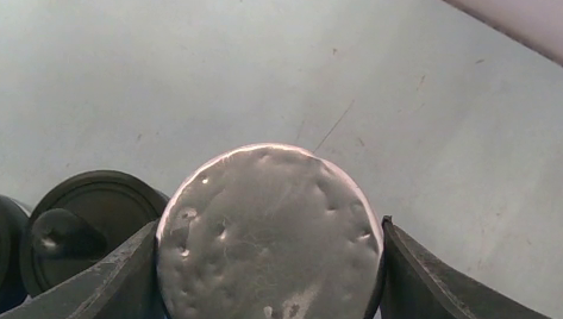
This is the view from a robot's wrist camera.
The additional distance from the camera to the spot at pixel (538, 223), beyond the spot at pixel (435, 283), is 20.4 centimetres.
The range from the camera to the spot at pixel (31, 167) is 32.1 centimetres.
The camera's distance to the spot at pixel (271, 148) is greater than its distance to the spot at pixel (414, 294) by 2.6 centimetres.
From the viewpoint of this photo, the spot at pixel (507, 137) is 31.6 centimetres away.
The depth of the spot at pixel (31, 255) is 19.6 centimetres.
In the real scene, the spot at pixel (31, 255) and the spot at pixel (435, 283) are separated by 16.1 centimetres, point to point.
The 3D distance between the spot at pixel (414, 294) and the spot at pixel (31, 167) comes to 28.6 centimetres.
